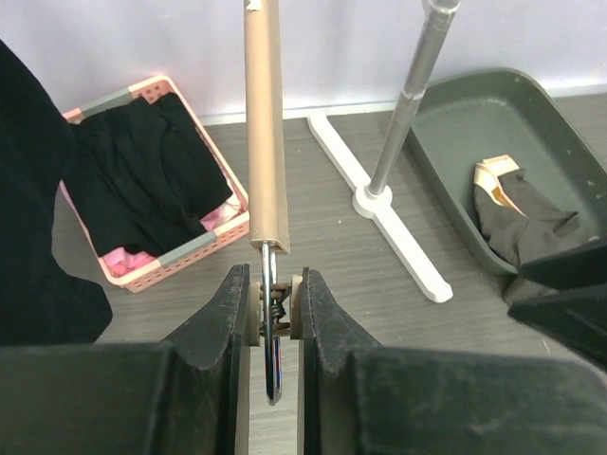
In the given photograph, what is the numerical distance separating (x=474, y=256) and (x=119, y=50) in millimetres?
610

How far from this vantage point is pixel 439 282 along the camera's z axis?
1.964 ft

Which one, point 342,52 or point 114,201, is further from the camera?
point 342,52

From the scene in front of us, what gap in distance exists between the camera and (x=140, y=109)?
1.985 ft

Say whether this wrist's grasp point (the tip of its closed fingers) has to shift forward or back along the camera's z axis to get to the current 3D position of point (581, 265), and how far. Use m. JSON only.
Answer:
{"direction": "forward", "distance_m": 0.187}

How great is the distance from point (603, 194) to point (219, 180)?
23.35 inches

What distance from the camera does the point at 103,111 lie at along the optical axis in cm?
60.7

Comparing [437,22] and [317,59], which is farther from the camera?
[317,59]

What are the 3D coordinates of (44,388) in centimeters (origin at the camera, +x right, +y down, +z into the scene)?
(-2.1, 1.3, 3.1)

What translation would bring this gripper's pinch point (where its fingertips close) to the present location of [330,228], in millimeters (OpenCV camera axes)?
(53, -17, 496)

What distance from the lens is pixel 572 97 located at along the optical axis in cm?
81.1

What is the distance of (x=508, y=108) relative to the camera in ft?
2.527

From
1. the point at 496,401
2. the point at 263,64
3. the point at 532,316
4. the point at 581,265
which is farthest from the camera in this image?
the point at 581,265

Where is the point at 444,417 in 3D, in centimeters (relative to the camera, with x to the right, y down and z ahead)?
(1.1, 1.5, 3.2)

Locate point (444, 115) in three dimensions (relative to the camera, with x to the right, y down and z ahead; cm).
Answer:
(25.3, -20.4, 75.8)

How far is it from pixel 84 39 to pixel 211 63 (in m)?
0.182

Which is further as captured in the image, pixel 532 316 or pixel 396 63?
pixel 396 63

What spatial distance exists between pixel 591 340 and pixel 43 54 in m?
0.715

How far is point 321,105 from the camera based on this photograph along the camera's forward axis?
75.5 centimetres

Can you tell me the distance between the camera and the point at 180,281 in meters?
0.589

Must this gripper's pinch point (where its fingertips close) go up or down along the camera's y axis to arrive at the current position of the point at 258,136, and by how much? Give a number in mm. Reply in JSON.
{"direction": "up", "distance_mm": 50}

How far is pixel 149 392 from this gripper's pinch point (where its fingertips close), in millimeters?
114

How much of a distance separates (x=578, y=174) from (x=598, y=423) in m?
0.794

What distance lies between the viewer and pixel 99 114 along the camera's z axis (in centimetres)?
60.1

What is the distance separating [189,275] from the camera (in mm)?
594

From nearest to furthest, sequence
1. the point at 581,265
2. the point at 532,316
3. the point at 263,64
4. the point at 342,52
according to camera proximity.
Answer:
the point at 263,64, the point at 532,316, the point at 581,265, the point at 342,52

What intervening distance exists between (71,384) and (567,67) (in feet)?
3.163
